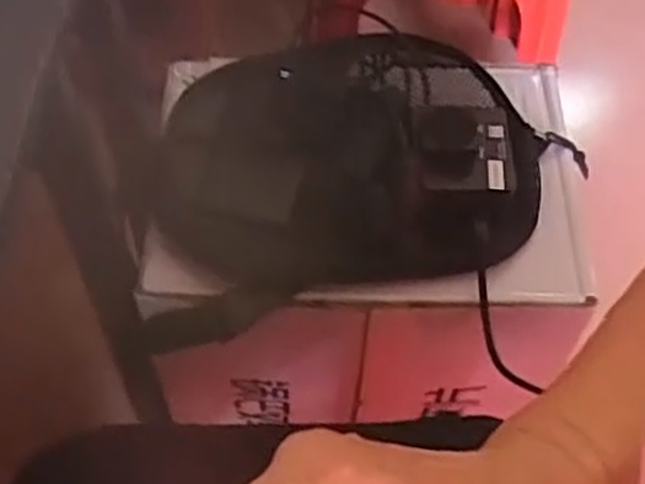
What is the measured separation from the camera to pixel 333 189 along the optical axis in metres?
0.612

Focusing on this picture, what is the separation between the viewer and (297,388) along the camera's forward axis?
0.723 m

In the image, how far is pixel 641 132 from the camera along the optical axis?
1676mm

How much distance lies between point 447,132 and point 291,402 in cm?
26.8

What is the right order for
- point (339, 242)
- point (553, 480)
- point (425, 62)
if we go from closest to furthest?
point (553, 480)
point (339, 242)
point (425, 62)

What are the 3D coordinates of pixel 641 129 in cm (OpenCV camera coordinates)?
(60.5, -21.3, 167.5)

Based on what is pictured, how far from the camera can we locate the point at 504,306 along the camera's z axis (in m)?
0.621

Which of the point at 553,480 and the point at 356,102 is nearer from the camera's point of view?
the point at 553,480

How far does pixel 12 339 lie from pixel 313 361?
390mm

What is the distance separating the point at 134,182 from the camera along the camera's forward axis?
2.032ft

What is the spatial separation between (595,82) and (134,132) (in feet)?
3.814

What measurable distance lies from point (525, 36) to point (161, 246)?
638mm

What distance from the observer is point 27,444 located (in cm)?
95.9

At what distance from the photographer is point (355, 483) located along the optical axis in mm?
212

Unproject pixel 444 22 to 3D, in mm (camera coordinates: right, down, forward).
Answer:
(191, -344, 1386)

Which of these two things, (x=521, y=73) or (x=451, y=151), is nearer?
(x=451, y=151)

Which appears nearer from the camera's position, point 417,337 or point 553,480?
point 553,480

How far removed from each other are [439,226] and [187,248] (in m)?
0.176

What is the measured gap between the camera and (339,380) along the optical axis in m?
0.706

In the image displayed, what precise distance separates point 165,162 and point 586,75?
3.758ft

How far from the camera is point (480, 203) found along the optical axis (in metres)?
0.617

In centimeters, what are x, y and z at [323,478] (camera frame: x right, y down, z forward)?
(0.0, 5.7, 21.3)

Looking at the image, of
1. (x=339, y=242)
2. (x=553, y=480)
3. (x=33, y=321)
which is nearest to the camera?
(x=553, y=480)
